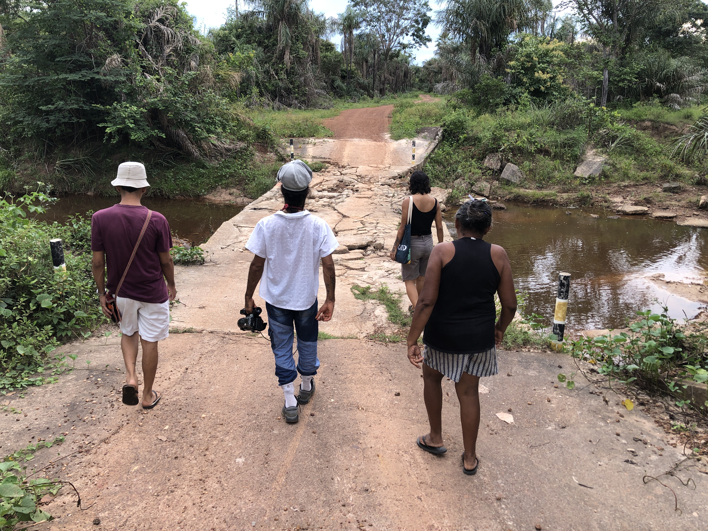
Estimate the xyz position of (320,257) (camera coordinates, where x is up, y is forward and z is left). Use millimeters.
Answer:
(53, 3021, 223)

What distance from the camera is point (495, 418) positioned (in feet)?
10.7

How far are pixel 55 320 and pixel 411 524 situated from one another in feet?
12.3

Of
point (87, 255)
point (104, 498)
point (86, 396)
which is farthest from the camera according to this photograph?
point (87, 255)

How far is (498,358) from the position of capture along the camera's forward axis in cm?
412

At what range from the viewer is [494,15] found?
18531 millimetres

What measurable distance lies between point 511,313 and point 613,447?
123cm

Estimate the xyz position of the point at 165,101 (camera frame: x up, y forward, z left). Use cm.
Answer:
(481, 1329, 554)

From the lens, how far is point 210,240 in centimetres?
834

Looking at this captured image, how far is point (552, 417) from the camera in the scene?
10.8 ft

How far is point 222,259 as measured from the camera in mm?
7332

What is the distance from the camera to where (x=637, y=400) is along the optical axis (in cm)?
348

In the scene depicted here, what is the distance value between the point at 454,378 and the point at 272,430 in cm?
132

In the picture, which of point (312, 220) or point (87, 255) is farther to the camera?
point (87, 255)

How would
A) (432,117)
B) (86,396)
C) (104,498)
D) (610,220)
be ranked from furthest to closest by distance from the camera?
(432,117) > (610,220) > (86,396) > (104,498)

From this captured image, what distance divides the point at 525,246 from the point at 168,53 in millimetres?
12241

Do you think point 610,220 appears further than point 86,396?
Yes

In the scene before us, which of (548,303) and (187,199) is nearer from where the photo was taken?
(548,303)

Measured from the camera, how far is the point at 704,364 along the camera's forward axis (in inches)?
141

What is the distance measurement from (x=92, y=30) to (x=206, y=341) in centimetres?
1298

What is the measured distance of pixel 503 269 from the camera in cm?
251

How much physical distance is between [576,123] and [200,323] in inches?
591

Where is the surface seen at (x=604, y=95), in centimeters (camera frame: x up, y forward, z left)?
(658, 1753, -970)
